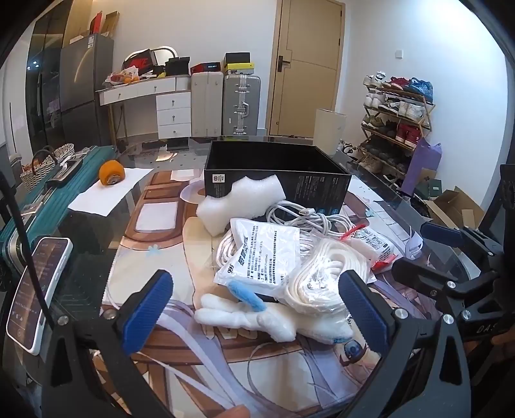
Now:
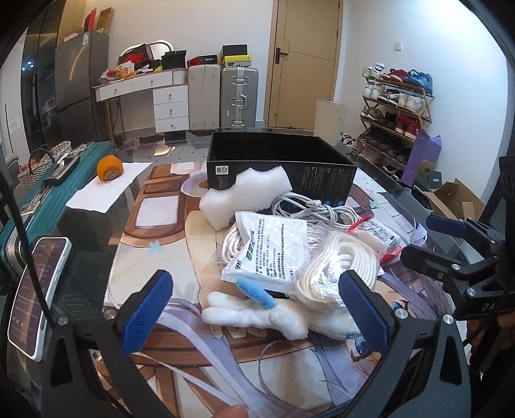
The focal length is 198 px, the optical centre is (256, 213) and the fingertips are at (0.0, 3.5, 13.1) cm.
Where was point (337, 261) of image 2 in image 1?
[327, 268]
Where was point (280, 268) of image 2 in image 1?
[271, 273]
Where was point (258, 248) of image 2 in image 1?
[251, 253]
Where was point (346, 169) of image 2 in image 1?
[340, 178]
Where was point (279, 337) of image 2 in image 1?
[268, 339]
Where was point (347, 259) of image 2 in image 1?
[338, 266]
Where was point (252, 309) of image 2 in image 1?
[243, 312]
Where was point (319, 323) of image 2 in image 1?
[307, 327]
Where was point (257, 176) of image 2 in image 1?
[251, 184]
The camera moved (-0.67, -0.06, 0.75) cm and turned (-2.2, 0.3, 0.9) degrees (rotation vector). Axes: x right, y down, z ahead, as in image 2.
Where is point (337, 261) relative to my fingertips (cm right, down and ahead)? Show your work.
Same point in image 1: (327, 268)
Lens distortion: too large to triangulate
Depth ≈ 14.7 cm
Right of the camera ≈ 6.6 cm
Down from the camera ≈ 3.9 cm
Offset = (right, down, depth) - fingertips = (6.6, 3.9, 14.7) - (0.0, 3.5, 13.1) = (6.6, 0.4, 1.6) cm
Is that point where the fingertips would close? no
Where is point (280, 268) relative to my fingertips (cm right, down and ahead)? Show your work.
Same point in image 1: (271, 273)
Lens distortion: small
With the camera's turn undone = (271, 273) rotated by (2.2, -0.3, -0.9) degrees = (271, 265)
Parallax in x = 271 - 280 = -9 px, too small to triangulate
Depth ≈ 15.3 cm
Right of the camera = (x - centre x) · depth / focal length = (280 - 256) · 15.3 / 198 = 1.9 cm
Down from the camera = (y - centre y) · depth / focal length = (268 - 213) · 15.3 / 198 = 4.2 cm
Offset = (right, down, depth) - fingertips = (1.9, 4.2, 15.3) - (0.0, 3.5, 13.1) = (1.9, 0.7, 2.2) cm
Is that point where the fingertips would close? no
